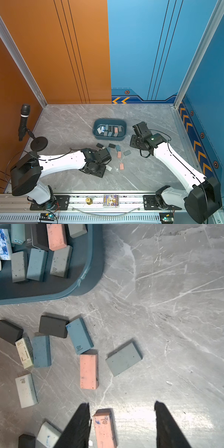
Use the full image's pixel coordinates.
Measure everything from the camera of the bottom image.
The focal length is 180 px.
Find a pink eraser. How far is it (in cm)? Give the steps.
Location: (105, 430)
Edges: (95, 432), (115, 429)
Span in the image = √((115 − 95)² + (432 − 429)²) = 20 px
True span ≈ 2.8 cm
Depth = focal length × true span / span in the image = 180 × 2.8 / 20 = 25.2 cm
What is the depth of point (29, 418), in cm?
28.6
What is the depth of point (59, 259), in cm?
26.5
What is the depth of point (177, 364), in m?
0.229
